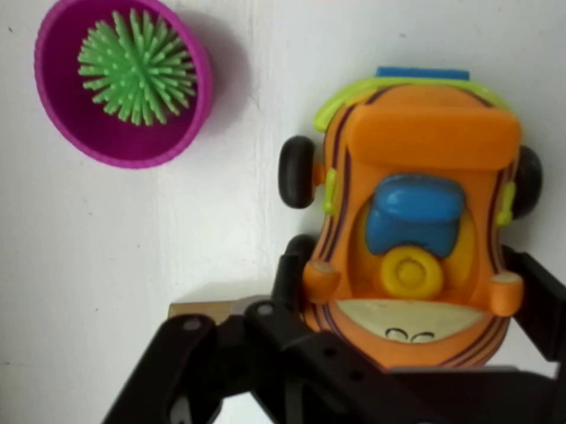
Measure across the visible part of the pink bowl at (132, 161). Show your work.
Real span ≈ 5.7 cm
Edge pixels: (36, 84), (211, 84)
Span in the image = 211 − 36 = 175 px
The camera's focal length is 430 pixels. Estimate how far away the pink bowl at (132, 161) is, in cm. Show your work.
Distance from the camera = focal length × real span ÷ span in the image = 430 × 5.7 ÷ 175 = 14.0 cm
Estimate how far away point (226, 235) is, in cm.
20.0
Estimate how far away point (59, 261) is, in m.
0.211
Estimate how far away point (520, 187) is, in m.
0.151
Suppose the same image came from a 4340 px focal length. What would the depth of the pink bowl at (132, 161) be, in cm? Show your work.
Distance from the camera = focal length × real span ÷ span in the image = 4340 × 5.7 ÷ 175 = 141.4 cm
